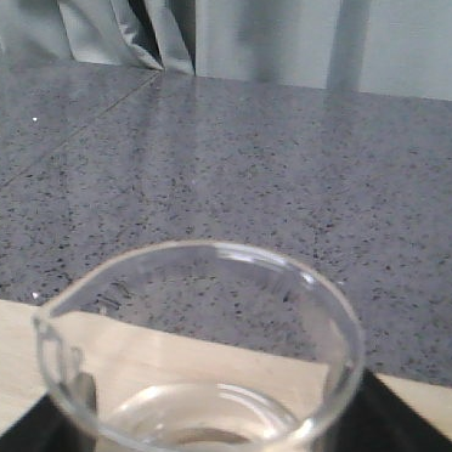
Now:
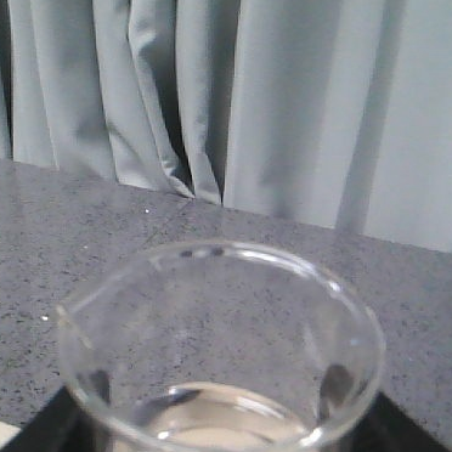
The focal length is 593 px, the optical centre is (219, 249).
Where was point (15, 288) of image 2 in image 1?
out of view
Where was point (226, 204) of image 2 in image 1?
[199, 72]
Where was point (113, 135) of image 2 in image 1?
[64, 5]
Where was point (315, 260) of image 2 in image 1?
[304, 117]
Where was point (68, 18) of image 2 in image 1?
out of view
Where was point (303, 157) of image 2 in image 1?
[283, 6]
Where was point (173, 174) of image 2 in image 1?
[135, 41]
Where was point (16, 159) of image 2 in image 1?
out of view
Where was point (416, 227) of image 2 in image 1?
[418, 78]
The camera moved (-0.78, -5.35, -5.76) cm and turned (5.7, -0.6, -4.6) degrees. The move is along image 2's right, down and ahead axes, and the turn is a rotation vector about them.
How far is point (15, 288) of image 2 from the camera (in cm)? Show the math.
In image 1: out of view, so can't triangulate
Estimated depth ≈ 39.6 cm
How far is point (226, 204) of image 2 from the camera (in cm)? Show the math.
In image 1: (199, 72)
Lens distortion: small
Without the rotation = (199, 72) rotated by (-5.7, 0.6, 4.6) degrees = (217, 134)
Shift in y = 134 - 204 = -70 px
Pixels from centre = 134 - 249 = -115 px
Depth = (focal length · move down - pixels from centre · move ahead) / shift = (593 · (-5.35) - (-115) · (-5.76)) / (-70) = (-3172.55 - 662.4) / (-70) = -3834.95 / (-70) = 54.8 cm
